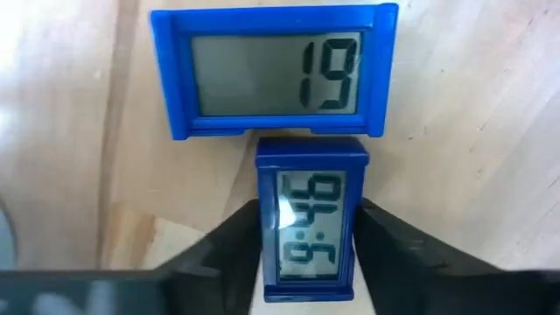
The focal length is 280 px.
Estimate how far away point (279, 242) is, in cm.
9.4
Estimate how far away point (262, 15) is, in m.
0.071
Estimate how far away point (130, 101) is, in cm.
9.4
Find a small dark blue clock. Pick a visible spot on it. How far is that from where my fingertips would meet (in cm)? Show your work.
Where the fingertips would meet: at (308, 210), depth ≈ 11.0 cm
Small dark blue clock: at (311, 167), depth ≈ 8.4 cm
Ahead = object depth − fingertip depth = 8.4 − 11.0 = -2.6 cm
Right of the fingertips ≈ -0.1 cm
Down from the fingertips ≈ -1.7 cm
Straight-line distance = √(ahead² + right² + down²) = √((-2.6)² + (-0.1)² + (-1.7)²) = 3.1 cm
